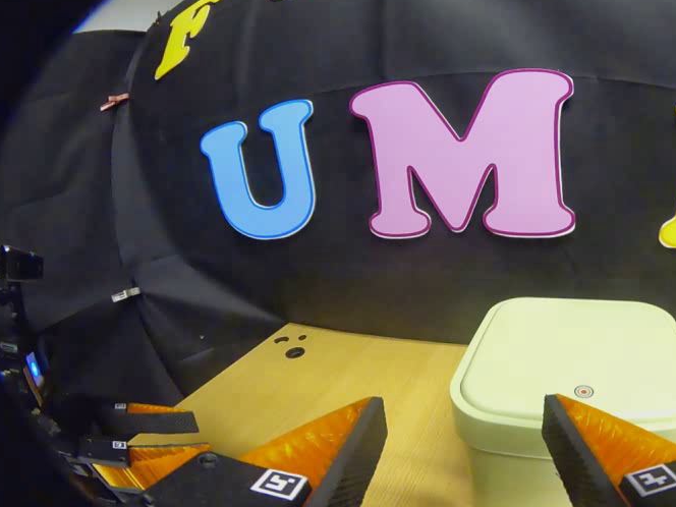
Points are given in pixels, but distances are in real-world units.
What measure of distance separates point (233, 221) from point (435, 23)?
0.600 metres

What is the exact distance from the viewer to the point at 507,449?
0.531 feet

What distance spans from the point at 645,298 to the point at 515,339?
396 mm

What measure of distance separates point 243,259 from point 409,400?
1.764ft

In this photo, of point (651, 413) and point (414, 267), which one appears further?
point (414, 267)

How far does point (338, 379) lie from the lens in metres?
0.667

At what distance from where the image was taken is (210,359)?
2.835ft

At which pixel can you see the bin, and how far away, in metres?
(521,479), 0.168 metres

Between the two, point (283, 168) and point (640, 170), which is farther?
point (283, 168)

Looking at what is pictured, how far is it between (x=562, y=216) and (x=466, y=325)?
1.091ft

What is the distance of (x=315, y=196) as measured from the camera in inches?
24.01

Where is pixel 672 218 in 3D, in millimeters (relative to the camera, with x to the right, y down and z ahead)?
(486, -72, 291)

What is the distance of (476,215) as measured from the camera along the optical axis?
471 mm

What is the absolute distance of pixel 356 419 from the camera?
0.391ft

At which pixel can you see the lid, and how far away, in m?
[581, 355], 0.187 m

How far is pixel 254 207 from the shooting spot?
68.3 centimetres

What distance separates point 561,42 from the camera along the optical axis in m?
0.285

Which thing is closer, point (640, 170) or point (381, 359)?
point (640, 170)

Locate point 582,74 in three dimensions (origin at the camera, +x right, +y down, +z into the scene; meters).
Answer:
(0.301, -0.297, 0.290)
